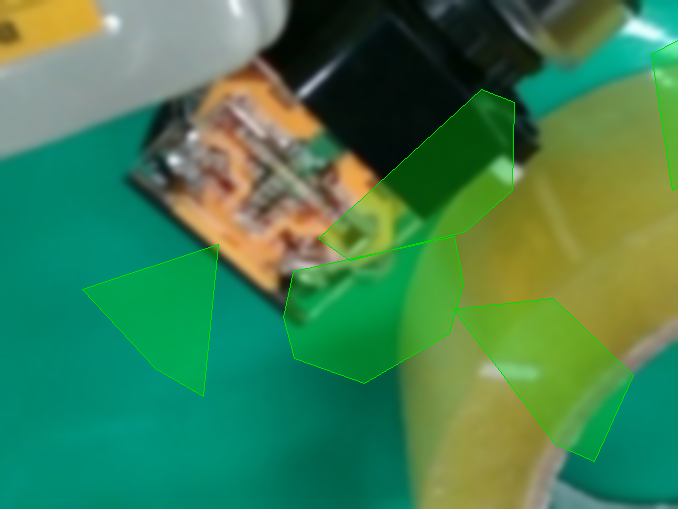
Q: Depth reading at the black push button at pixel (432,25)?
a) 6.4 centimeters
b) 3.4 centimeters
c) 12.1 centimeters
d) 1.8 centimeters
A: c
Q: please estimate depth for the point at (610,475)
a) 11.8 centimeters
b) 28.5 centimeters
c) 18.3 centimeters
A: c
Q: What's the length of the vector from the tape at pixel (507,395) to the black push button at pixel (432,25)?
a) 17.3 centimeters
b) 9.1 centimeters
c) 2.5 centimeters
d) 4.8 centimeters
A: d
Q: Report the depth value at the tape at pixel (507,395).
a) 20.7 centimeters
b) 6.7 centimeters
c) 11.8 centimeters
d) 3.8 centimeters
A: c
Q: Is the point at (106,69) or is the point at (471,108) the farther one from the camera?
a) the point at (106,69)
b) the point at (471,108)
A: b
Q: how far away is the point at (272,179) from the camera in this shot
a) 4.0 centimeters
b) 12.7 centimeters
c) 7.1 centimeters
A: b
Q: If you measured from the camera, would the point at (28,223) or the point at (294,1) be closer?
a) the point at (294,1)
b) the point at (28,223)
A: a
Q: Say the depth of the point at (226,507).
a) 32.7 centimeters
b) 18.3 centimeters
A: b
